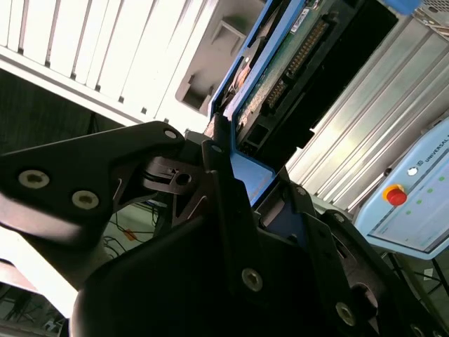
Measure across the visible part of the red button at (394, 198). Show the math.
Physical size ≈ 2.7 cm
Endpoints: (390, 203), (402, 191)
Apparent size = √((402 - 390)² + (203 - 191)²) = 17 px
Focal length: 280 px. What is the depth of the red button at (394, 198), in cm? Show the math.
Distance = focal length × physical size / apparent size = 280 × 2.7 / 17 = 44.5 cm
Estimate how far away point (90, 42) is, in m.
0.407
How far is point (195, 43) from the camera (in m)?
0.404
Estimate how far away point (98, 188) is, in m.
0.073
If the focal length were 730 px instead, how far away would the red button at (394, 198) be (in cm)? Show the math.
Distance = focal length × physical size / apparent size = 730 × 2.7 / 17 = 115.9 cm
